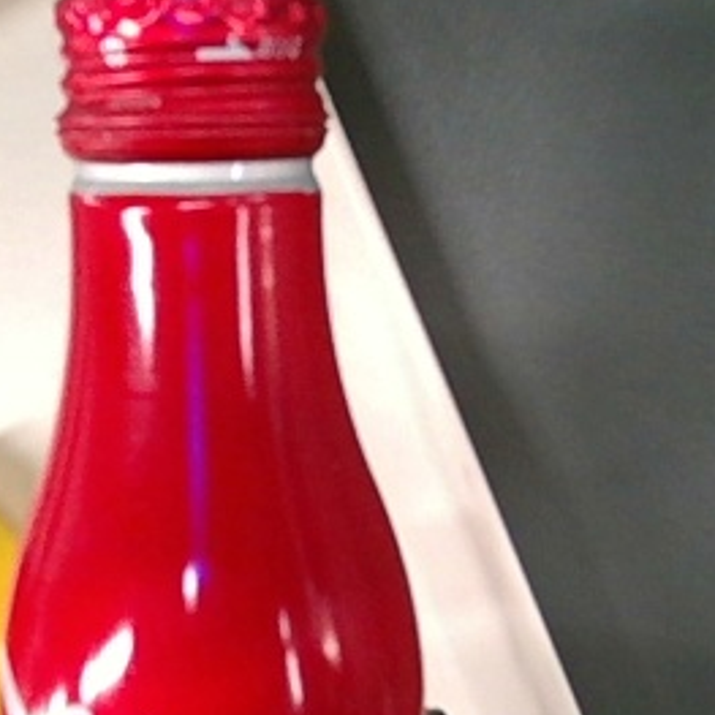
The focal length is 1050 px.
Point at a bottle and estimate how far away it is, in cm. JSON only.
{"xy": [210, 594], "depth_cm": 10.1}
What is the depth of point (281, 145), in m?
0.101
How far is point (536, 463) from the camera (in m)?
0.217
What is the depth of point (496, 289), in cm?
21.1
